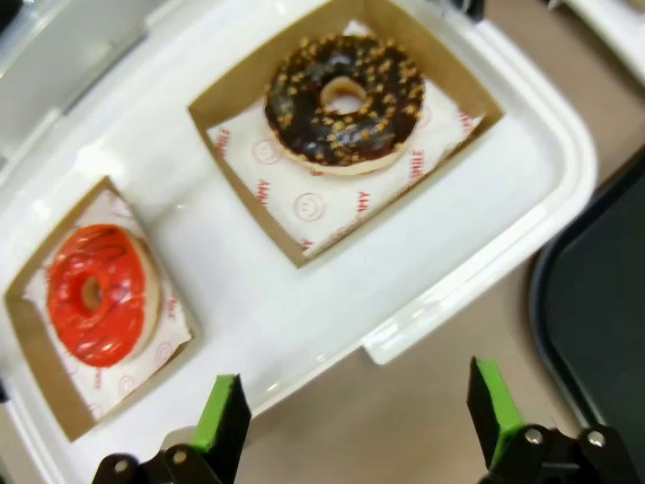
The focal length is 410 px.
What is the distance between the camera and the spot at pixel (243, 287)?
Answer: 249 millimeters.
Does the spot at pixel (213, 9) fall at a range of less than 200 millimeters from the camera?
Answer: No.
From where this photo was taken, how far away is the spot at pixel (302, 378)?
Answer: 224 millimeters.
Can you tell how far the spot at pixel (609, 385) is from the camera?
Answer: 199 millimeters.
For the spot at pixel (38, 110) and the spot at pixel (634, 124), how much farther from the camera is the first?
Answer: 56 millimeters.
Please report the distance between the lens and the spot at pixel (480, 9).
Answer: 206 millimeters.
